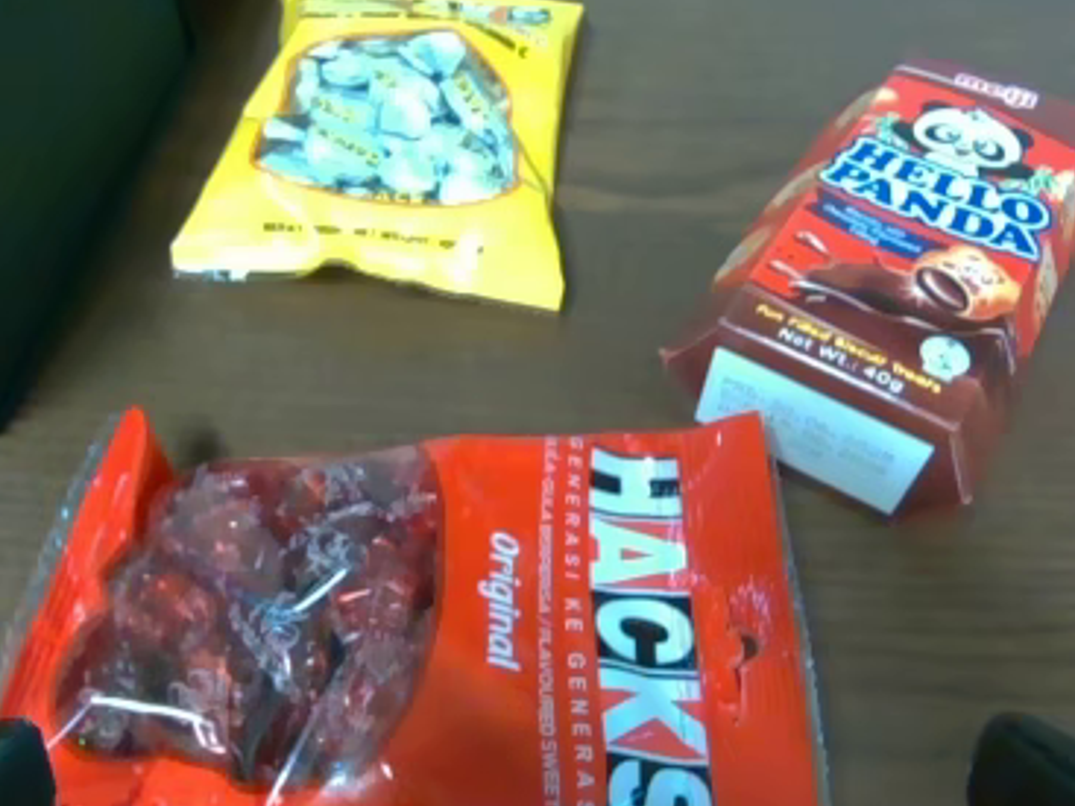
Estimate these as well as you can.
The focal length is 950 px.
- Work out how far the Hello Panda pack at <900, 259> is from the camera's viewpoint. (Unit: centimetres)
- ~23.6 cm
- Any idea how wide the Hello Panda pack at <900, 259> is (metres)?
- ~0.075 m
